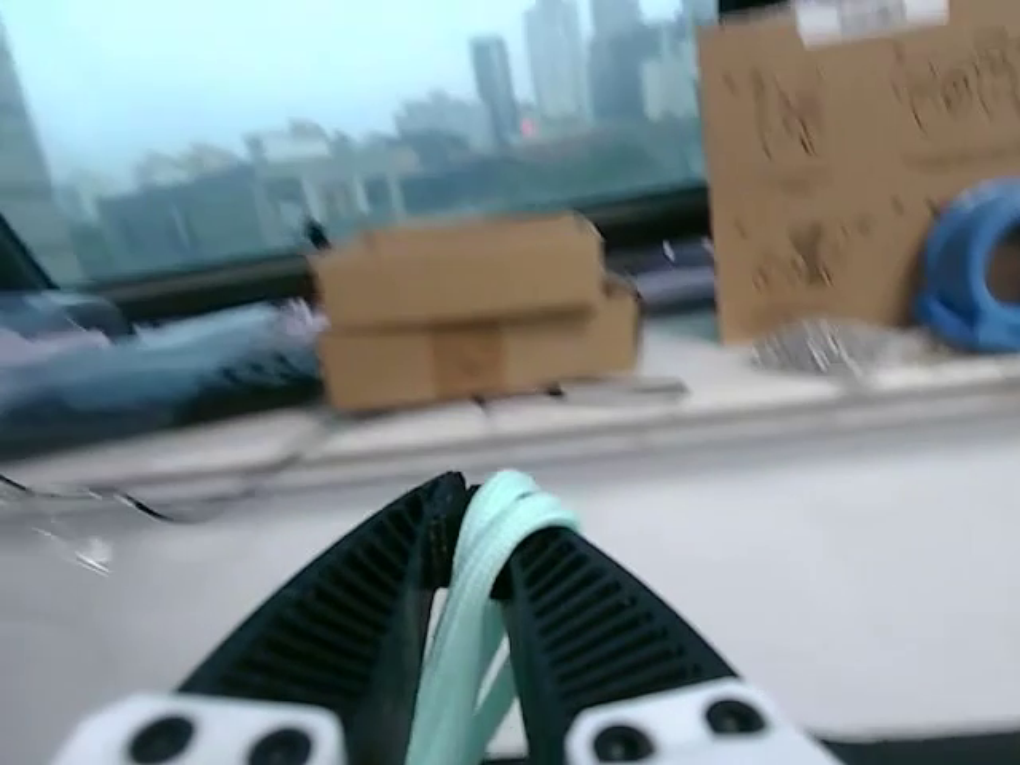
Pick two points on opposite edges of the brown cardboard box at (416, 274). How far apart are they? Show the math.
Actual span: about 16.7 cm
Edge pixels: (317, 284), (601, 258)
Apparent span = sqrt((601 - 317)^2 + (284 - 258)^2) = 285 px
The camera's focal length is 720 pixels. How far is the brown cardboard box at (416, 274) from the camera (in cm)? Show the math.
Distance from the camera = focal length * actual span / apparent span = 720 * 16.7 / 285 = 42.2 cm
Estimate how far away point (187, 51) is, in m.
0.71
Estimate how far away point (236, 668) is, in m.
0.09
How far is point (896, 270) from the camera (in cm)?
48.5
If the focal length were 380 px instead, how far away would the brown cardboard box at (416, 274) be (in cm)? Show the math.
Distance from the camera = focal length * actual span / apparent span = 380 * 16.7 / 285 = 22.3 cm
